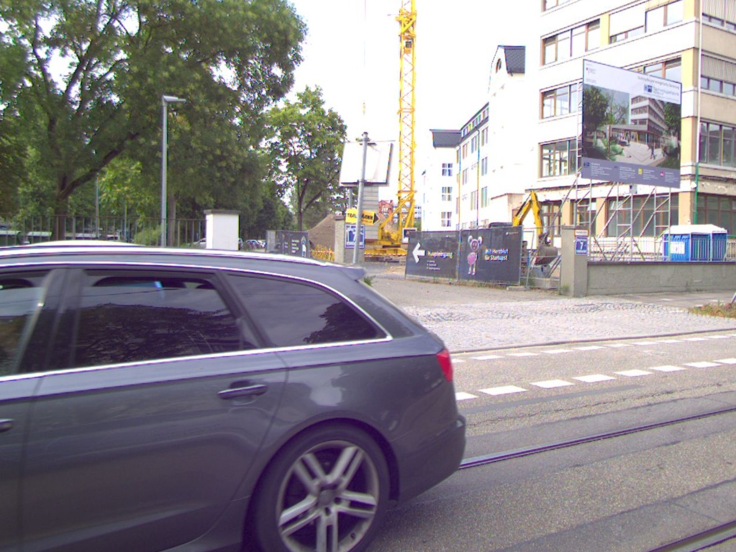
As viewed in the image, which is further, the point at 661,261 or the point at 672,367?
the point at 661,261

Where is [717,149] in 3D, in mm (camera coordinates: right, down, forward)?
(21242, -7454, 37461)

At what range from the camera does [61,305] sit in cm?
238

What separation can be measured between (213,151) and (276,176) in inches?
943

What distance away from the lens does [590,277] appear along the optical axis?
60.4ft

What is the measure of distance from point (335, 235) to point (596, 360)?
724 cm

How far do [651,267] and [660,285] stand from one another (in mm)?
746

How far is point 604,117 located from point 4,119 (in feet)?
56.8

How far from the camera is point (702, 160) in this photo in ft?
119

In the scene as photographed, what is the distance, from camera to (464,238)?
22077 mm

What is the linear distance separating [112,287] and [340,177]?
23.7 feet

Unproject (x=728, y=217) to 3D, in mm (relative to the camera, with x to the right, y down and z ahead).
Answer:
(26636, -4220, 45757)

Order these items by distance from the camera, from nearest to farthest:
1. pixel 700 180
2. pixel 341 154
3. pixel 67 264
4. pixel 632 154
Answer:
pixel 67 264 < pixel 341 154 < pixel 632 154 < pixel 700 180

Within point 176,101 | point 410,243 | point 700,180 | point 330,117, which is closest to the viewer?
point 176,101

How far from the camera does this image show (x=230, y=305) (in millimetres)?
2724

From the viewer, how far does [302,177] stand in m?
47.5

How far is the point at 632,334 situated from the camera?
1087cm

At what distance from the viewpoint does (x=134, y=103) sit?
16.1 m

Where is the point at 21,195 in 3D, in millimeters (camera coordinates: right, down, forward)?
(-26963, -6025, 46564)

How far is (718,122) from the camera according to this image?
37.4 metres

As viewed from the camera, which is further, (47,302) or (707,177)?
(707,177)

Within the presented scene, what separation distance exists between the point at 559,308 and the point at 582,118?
7.12m

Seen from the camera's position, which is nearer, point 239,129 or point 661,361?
point 661,361
